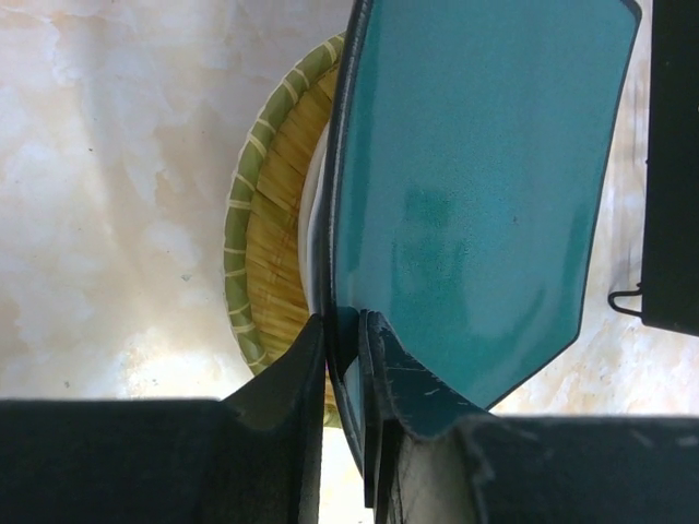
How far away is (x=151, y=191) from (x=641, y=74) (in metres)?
0.358

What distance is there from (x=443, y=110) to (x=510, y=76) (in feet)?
0.138

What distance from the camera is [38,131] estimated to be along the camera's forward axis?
0.175m

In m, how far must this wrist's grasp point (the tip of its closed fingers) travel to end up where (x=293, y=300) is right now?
0.024

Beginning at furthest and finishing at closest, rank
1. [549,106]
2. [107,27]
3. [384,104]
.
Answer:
[549,106] → [107,27] → [384,104]

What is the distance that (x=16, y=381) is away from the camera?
0.598 feet

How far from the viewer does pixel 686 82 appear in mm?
300

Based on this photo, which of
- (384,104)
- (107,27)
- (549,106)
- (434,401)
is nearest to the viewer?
(434,401)

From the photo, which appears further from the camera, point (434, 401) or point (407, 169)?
point (407, 169)

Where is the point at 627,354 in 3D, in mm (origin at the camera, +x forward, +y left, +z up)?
(395, -234, -78)

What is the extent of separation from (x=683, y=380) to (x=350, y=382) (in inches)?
17.95

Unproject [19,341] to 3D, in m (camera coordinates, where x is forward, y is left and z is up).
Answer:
(0.181, 0.128, -0.031)

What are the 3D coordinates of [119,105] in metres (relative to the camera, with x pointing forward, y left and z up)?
(0.187, 0.092, 0.063)

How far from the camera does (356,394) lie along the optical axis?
0.137 meters

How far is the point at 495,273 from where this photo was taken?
20.2 centimetres

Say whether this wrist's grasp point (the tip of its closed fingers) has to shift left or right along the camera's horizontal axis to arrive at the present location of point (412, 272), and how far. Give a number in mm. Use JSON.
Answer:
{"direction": "right", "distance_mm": 22}

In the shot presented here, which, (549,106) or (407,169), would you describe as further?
(549,106)

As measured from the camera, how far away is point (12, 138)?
17.1 centimetres

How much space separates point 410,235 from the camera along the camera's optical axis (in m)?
0.162

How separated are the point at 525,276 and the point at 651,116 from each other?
19.6 cm

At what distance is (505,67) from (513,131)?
1.00 inches

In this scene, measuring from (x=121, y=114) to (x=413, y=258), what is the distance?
0.425 ft

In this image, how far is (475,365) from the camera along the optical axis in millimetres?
203

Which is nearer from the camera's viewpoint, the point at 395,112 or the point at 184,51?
the point at 395,112

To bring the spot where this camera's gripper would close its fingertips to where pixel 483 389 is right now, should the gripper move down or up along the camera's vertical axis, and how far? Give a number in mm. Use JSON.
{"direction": "down", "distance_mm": 37}

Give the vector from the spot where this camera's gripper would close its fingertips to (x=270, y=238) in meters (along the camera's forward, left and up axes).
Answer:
(0.005, 0.026, 0.027)

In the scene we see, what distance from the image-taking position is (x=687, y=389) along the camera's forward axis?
1.495 ft
